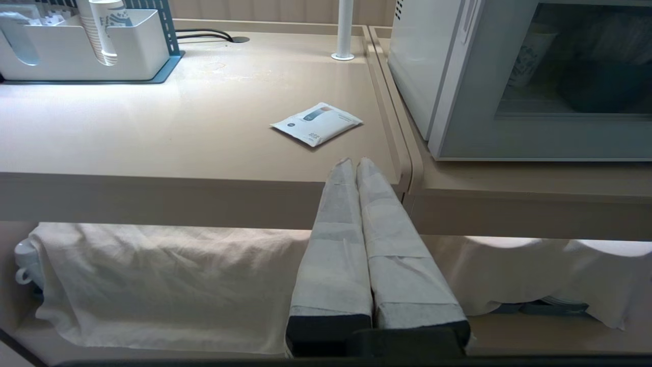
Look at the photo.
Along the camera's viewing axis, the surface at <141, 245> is 750mm out.
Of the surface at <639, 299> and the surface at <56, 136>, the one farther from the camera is the surface at <639, 299>.
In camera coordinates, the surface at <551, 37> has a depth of 509mm.
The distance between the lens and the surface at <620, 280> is 710mm.
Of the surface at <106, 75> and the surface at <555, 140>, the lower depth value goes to the surface at <555, 140>.
